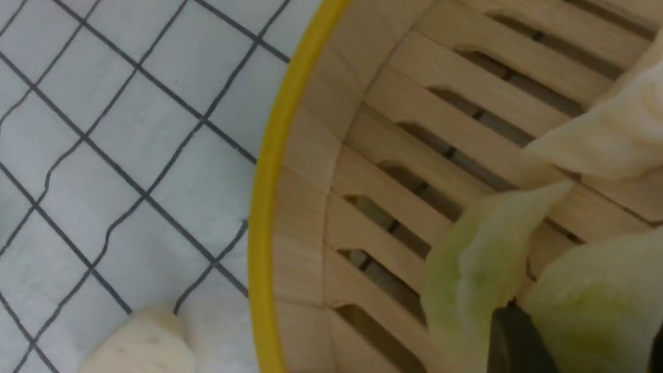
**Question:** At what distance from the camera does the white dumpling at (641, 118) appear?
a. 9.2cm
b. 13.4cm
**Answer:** b.

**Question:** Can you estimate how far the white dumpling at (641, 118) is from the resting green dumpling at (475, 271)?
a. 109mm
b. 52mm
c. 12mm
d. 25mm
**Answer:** b.

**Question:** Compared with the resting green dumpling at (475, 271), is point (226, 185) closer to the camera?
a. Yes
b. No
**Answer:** b.

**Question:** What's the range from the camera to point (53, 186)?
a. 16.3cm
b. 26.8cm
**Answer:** b.

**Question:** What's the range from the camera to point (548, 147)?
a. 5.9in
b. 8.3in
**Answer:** a.

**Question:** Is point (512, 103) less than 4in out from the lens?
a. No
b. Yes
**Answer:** a.

